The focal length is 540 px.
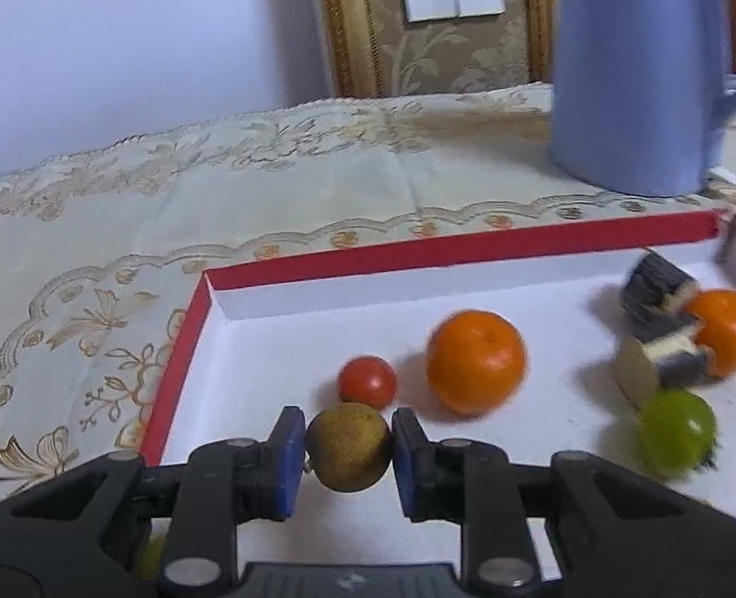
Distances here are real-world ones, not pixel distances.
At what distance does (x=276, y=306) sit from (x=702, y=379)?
8.83 inches

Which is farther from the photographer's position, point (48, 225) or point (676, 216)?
point (48, 225)

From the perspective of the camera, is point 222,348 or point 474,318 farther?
point 222,348

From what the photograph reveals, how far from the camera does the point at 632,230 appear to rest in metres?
0.27

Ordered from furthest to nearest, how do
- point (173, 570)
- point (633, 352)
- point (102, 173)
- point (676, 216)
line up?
point (102, 173)
point (676, 216)
point (633, 352)
point (173, 570)

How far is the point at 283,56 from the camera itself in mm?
844

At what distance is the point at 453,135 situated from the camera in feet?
1.56

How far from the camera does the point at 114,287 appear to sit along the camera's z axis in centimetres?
34.0

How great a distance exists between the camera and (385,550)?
0.589ft

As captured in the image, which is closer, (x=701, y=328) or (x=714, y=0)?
(x=701, y=328)

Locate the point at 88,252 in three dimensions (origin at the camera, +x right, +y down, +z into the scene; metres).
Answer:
(-0.224, -0.037, 0.388)

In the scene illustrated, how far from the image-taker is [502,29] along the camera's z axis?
0.81 meters

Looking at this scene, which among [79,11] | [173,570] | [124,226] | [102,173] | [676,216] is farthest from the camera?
[79,11]

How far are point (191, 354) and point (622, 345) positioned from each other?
7.78 inches

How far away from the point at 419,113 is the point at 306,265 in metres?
0.32

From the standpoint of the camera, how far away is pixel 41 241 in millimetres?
419

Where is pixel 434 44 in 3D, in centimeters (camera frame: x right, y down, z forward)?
(11.2, -41.8, 80.7)

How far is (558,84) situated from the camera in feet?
1.25

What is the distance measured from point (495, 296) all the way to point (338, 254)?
0.284 ft

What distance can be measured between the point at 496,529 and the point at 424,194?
33.6 centimetres

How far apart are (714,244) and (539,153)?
0.634ft

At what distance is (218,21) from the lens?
0.78 meters

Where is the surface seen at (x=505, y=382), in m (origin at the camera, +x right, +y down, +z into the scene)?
(0.055, 0.033, 0.208)
